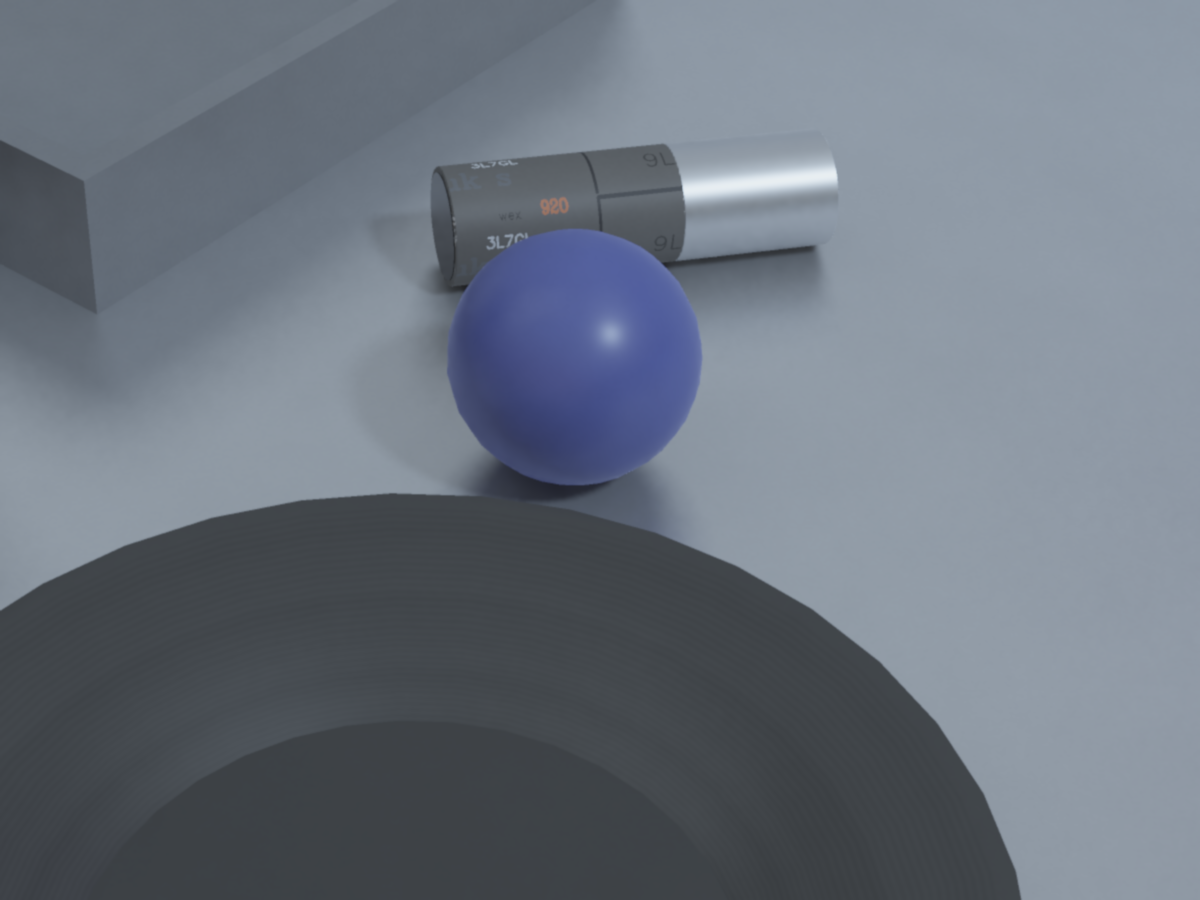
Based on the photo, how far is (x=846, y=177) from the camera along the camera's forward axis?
1.471 feet

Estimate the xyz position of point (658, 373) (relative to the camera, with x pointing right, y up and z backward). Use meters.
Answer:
(0.009, 0.011, -0.351)

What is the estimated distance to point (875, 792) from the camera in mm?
307

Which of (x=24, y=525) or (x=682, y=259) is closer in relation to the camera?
(x=24, y=525)

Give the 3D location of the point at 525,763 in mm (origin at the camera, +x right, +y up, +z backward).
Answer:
(-10, -43, -321)

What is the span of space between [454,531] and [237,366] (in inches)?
2.81

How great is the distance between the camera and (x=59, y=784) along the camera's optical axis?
30.6cm

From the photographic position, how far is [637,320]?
35.0cm

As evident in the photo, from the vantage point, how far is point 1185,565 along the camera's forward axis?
366 mm

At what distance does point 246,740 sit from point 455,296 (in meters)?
0.115

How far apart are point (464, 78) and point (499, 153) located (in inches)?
1.04

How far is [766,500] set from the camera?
0.373 meters

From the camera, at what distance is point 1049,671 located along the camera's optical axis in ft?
1.136

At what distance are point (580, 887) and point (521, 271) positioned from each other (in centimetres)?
9.7

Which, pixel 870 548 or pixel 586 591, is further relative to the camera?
pixel 870 548

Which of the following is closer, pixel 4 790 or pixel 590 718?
pixel 4 790

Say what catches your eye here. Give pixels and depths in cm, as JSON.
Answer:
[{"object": "ball", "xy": [574, 357], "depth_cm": 34.6}]

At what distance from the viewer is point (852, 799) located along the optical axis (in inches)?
12.09
